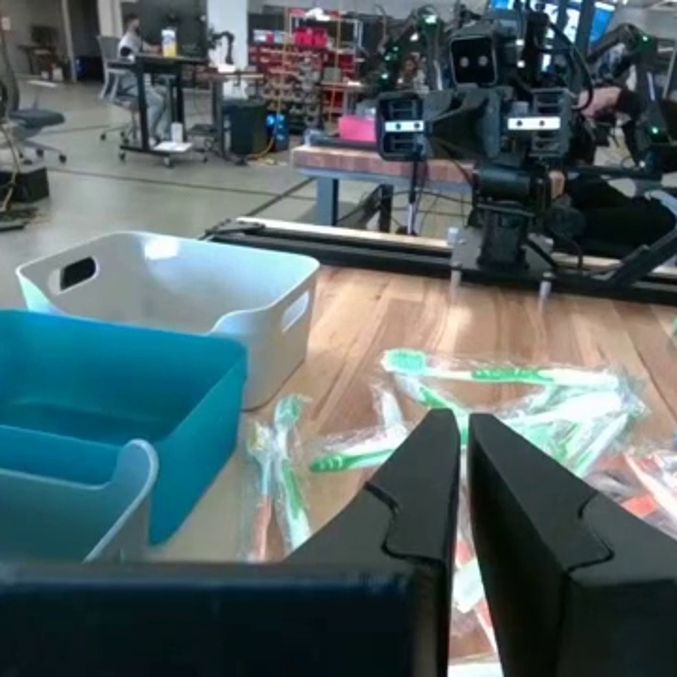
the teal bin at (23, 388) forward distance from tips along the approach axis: 0.296 metres.
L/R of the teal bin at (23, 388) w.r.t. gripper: Left.
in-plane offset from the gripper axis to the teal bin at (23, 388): Left: 0.283 metres; down: 0.121 metres.
